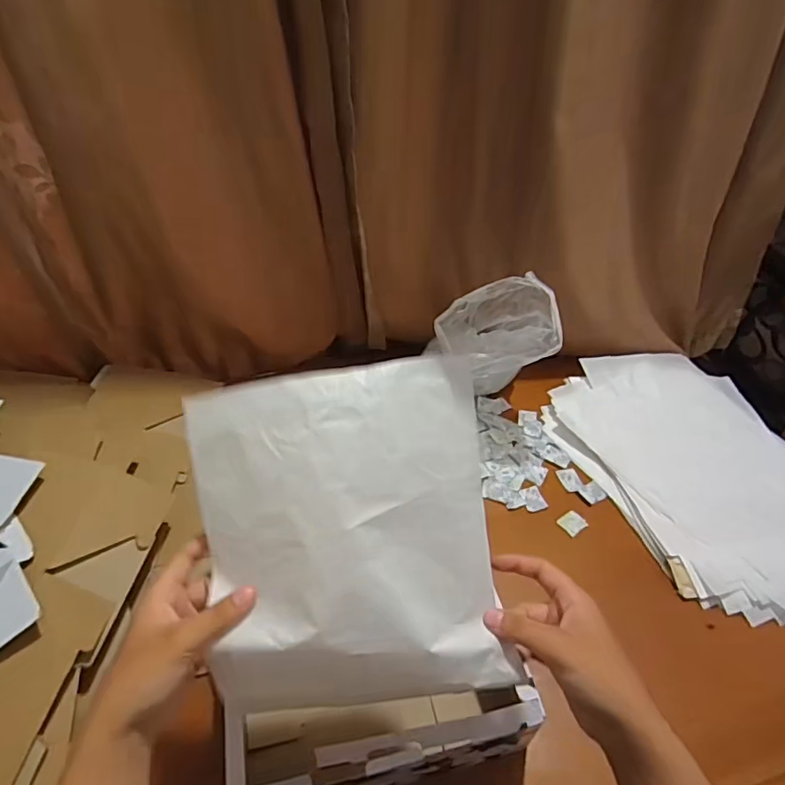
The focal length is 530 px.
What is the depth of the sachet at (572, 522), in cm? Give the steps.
Edge pixels: (563, 514), (581, 532)
Physical span: about 3.6 cm
Span in pixels = sqrt((581 - 563)^2 + (532 - 514)^2) = 25 px
Distance = focal length * physical span / span in pixels = 530 * 3.6 / 25 = 76.3 cm
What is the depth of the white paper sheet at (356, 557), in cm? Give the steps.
Edge pixels: (327, 370), (373, 702)
Physical span: about 23.1 cm
Span in pixels = sqrt((373 - 327)^2 + (702 - 370)^2) = 335 px
Distance = focal length * physical span / span in pixels = 530 * 23.1 / 335 = 36.5 cm
